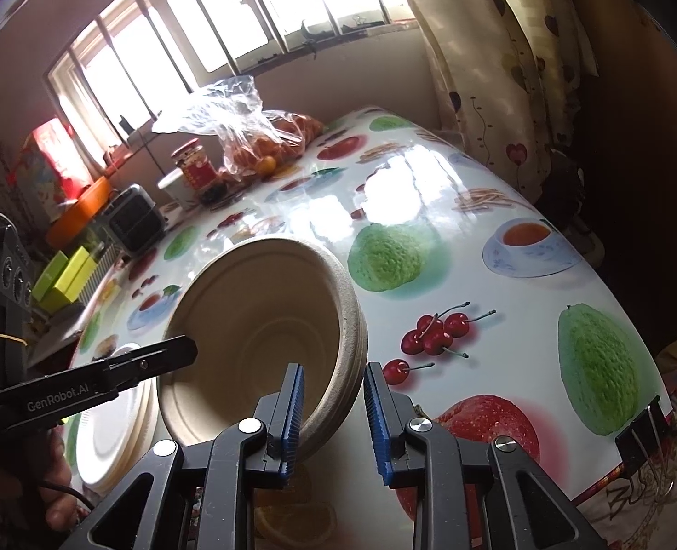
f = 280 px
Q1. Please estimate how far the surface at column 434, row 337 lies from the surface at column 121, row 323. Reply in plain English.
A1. Between the surface at column 434, row 337 and the surface at column 121, row 323, the distance is 44.3 cm.

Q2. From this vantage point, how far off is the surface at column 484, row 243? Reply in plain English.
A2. Measured from the camera, the surface at column 484, row 243 is 21.1 cm away.

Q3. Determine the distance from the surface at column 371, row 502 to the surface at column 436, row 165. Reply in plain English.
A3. In the real scene, the surface at column 371, row 502 and the surface at column 436, row 165 are separated by 34.1 cm, point to point.

